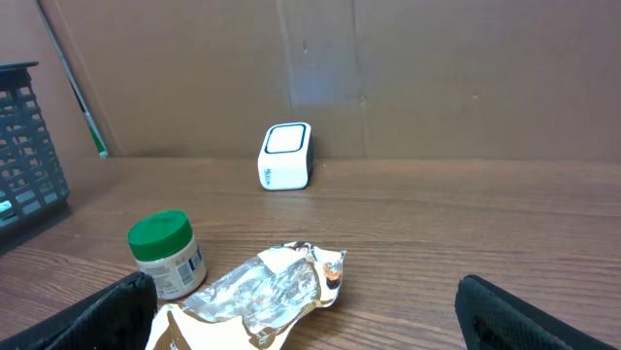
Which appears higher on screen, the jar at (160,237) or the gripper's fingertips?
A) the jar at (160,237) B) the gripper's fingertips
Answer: A) the jar at (160,237)
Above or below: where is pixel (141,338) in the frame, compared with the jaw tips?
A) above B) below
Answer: B) below
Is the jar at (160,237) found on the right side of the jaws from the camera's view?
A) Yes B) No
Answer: B) No
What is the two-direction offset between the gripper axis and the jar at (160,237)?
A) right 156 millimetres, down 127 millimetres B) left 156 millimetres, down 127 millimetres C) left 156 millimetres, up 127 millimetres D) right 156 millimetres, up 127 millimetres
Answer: B) left 156 millimetres, down 127 millimetres
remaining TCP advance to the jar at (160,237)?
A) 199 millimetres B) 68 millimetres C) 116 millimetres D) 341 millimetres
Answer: A) 199 millimetres
